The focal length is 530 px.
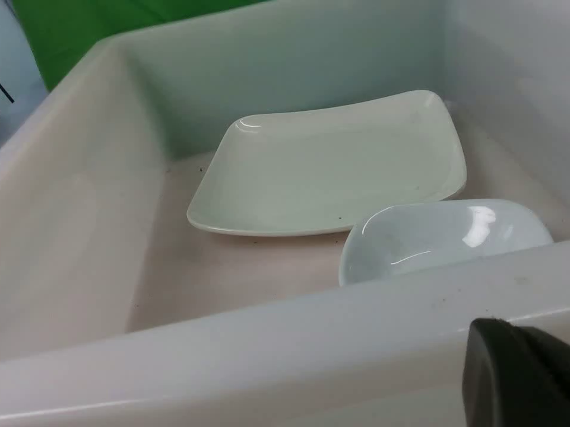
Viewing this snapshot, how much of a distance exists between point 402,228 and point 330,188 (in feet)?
0.418

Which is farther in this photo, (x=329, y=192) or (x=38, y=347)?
(x=329, y=192)

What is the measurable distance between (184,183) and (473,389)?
492 millimetres

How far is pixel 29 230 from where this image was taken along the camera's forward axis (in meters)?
0.312

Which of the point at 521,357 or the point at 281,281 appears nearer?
the point at 521,357

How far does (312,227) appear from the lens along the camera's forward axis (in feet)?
1.411

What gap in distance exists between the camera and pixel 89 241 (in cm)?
37.9

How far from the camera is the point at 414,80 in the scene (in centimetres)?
60.4

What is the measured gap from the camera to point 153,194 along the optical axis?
1.737 feet

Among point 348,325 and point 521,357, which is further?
point 348,325

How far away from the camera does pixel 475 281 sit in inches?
6.25

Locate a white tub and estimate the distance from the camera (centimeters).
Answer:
[281, 331], 15.8 centimeters

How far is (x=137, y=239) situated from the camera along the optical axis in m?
0.462

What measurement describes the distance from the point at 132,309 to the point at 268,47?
1.050 ft

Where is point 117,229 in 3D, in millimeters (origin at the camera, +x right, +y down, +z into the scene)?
(-131, 13, 428)

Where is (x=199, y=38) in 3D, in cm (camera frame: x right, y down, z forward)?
(-9.0, -18.5, 57.4)

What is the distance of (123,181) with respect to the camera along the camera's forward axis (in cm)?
46.6

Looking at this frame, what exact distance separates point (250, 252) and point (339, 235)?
74 mm
